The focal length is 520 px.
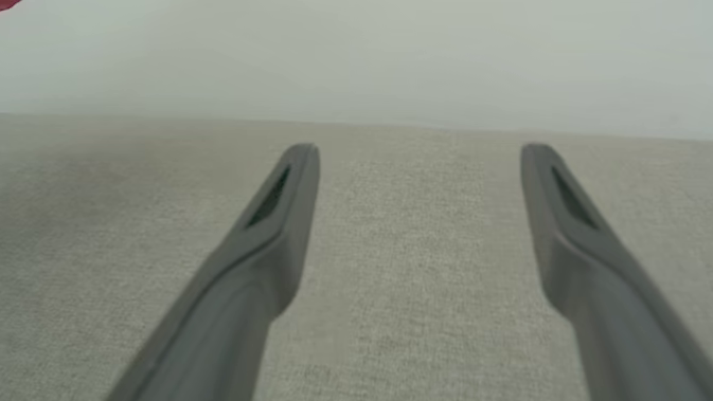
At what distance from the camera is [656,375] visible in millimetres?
62

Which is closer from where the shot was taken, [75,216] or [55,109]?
[75,216]

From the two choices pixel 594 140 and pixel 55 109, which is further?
pixel 55 109

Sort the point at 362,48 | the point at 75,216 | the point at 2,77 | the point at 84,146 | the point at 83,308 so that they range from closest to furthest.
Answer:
the point at 83,308 < the point at 75,216 < the point at 84,146 < the point at 362,48 < the point at 2,77

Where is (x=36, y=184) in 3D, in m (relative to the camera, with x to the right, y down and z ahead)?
(-0.244, -0.014, 0.422)

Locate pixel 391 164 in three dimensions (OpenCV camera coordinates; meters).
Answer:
(0.027, -0.028, 0.399)

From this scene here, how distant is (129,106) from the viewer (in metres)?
0.721

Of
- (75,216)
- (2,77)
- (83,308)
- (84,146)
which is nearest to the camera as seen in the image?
(83,308)

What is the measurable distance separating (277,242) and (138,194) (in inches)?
13.39

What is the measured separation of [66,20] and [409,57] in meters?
0.441

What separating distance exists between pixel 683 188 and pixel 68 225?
42.2 centimetres

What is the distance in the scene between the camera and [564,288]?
0.271 ft

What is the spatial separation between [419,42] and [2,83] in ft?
1.969

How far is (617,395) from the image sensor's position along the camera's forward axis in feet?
0.215

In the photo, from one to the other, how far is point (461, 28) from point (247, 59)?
0.866 ft

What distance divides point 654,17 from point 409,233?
1.237 feet

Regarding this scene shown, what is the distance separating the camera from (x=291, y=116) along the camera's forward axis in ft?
2.187

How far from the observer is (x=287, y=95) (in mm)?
650

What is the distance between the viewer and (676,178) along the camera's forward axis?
0.353m

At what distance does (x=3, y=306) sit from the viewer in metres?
0.317

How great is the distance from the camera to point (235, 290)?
8.1 centimetres

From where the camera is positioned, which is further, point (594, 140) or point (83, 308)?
point (594, 140)

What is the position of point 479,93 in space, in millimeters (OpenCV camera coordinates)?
(142, -124, 584)
